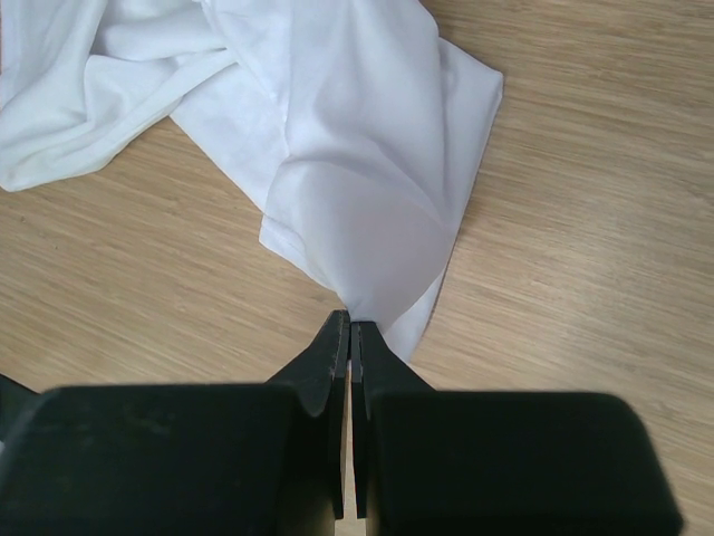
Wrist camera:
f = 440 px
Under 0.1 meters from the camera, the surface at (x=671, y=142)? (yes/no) No
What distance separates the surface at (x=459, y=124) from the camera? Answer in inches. Approx. 9.9 inches
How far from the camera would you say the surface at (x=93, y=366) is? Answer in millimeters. Approx. 454 millimeters
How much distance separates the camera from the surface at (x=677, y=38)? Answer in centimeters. Approx. 21.8 centimeters
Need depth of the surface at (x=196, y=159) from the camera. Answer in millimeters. Approx. 337 millimeters
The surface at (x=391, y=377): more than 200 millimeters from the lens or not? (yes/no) No
